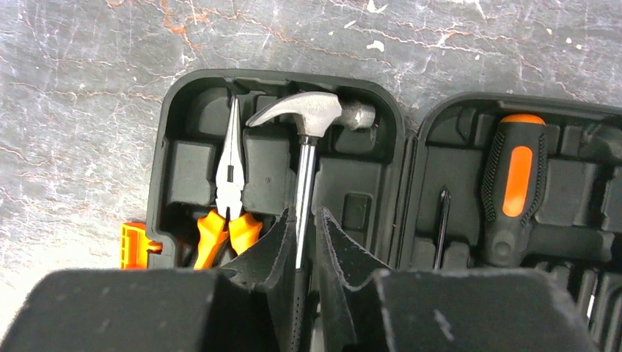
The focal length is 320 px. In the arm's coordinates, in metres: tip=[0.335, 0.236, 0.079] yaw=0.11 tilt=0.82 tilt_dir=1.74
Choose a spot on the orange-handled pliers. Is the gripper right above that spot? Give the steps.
Orange-handled pliers: pixel (240, 229)
Spot straight below the gripper: (312, 200)
Error right in the image: about -0.044 m
Error up in the image: about -0.018 m
Image right, in the arm's axes = (cos(yaw), sin(yaw)) = (cos(0.11), sin(0.11)) = (0.994, 0.110)
Image up, in the arm's axes = (-sin(yaw), cos(yaw)) = (-0.110, 0.994)
Move = error right * image right + error up * image up = -0.044 * (0.994, 0.110) + (-0.018) * (-0.110, 0.994) = (-0.042, -0.023) m
Target = tip + move = (0.335, 0.236) + (-0.042, -0.023) = (0.293, 0.213) m
Length of the move = sqrt((-0.042)^2 + (-0.023)^2) = 0.048 m
Lined up (within 0.02 m)? 0.048 >= 0.02, so no
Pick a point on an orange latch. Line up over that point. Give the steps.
Orange latch: pixel (138, 246)
Spot straight below the gripper: (312, 200)
Error right in the image: about -0.126 m
Error up in the image: about -0.037 m
Image right, in the arm's axes = (cos(yaw), sin(yaw)) = (cos(0.11), sin(0.11)) = (0.994, 0.110)
Image up, in the arm's axes = (-sin(yaw), cos(yaw)) = (-0.110, 0.994)
Move = error right * image right + error up * image up = -0.126 * (0.994, 0.110) + (-0.037) * (-0.110, 0.994) = (-0.121, -0.051) m
Target = tip + move = (0.335, 0.236) + (-0.121, -0.051) = (0.214, 0.185) m
Length of the move = sqrt((-0.121)^2 + (-0.051)^2) = 0.131 m
Lined up to begin with (within 0.02 m)? 0.131 >= 0.02, so no
